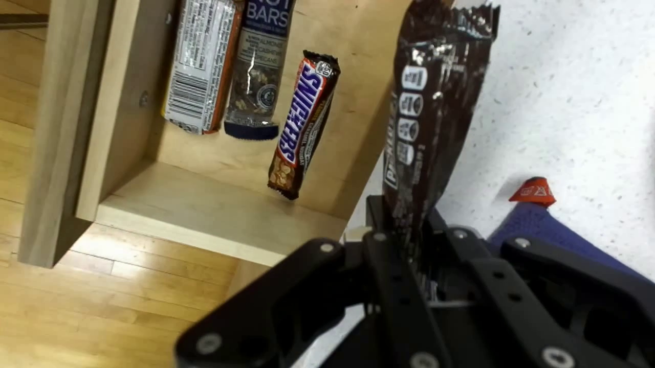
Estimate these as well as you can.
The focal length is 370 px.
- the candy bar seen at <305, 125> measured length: 12.3 centimeters
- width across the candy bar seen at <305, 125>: 3.2 centimeters
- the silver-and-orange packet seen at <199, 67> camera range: 27.6 centimeters
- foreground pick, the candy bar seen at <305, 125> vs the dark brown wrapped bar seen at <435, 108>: The dark brown wrapped bar
